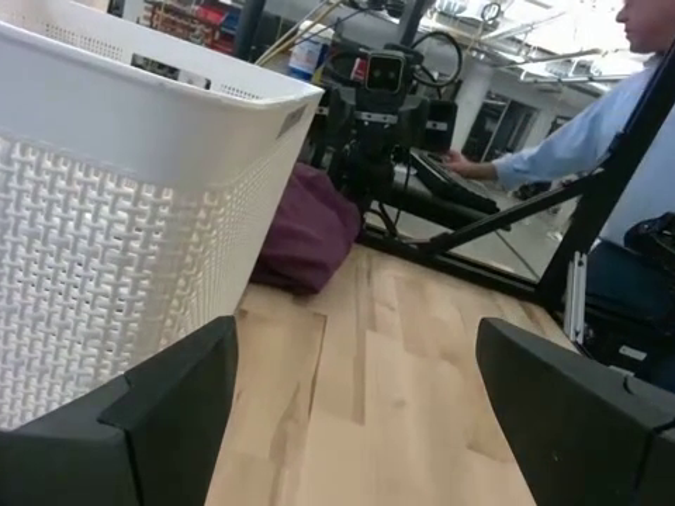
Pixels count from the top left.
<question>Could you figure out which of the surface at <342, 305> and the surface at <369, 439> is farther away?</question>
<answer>the surface at <342, 305></answer>
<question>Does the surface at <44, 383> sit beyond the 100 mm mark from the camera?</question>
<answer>yes</answer>
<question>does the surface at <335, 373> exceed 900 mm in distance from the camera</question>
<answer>no</answer>
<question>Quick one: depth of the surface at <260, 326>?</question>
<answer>roughly 386 mm</answer>
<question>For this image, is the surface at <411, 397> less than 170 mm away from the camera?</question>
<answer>no</answer>
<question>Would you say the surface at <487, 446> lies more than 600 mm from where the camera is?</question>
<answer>no</answer>
